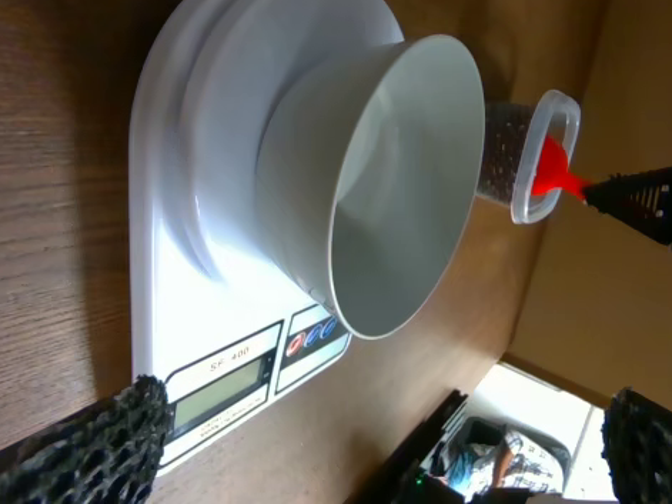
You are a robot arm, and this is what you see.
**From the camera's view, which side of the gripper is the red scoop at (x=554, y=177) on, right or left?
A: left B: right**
B

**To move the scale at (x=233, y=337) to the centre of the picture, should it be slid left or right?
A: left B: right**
B

